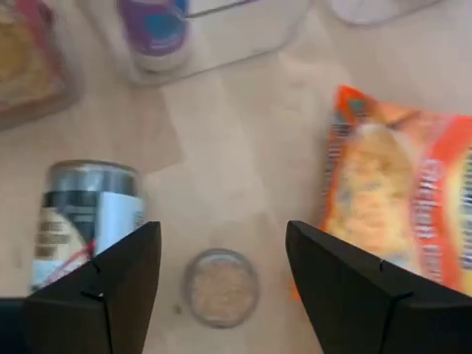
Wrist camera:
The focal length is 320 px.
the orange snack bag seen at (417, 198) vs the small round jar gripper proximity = small round jar
